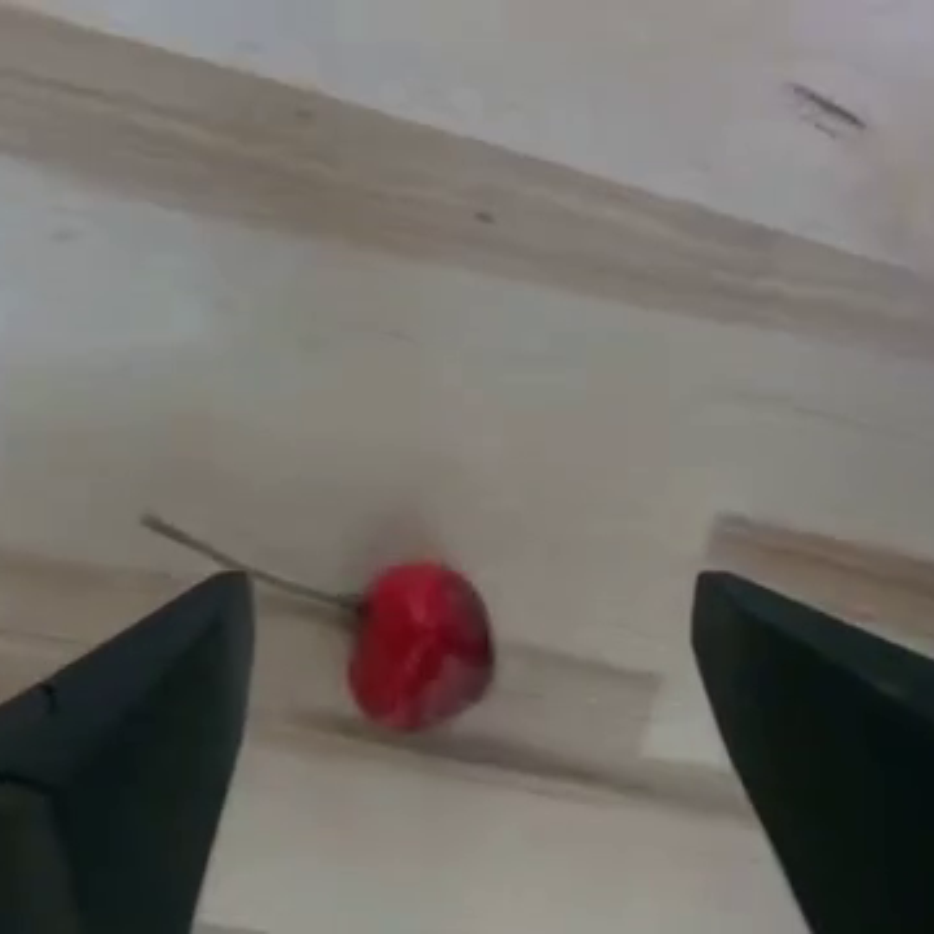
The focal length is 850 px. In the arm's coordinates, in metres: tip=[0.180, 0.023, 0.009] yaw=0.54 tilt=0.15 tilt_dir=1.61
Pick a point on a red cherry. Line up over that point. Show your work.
Red cherry: pixel (424, 657)
Spot straight below the gripper: (477, 551)
Error right in the picture ≈ -0.010 m
Error up in the picture ≈ -0.010 m
Picture right, in the arm's axes = (cos(yaw), sin(yaw)) = (cos(0.54), sin(0.54)) = (0.858, 0.514)
Picture up, in the arm's axes = (-sin(yaw), cos(yaw)) = (-0.514, 0.858)
Move = error right × picture right + error up × picture up = -0.010 × (0.858, 0.514) + (-0.010) × (-0.514, 0.858) = (-0.003, -0.014) m
New position = tip + move = (0.180, 0.023) + (-0.003, -0.014) = (0.177, 0.009) m
Distance to move = √((-0.003)² + (-0.014)²) = 0.014 m
Lined up before the move (within 0.02 m)? 0.014 < 0.02, so yes
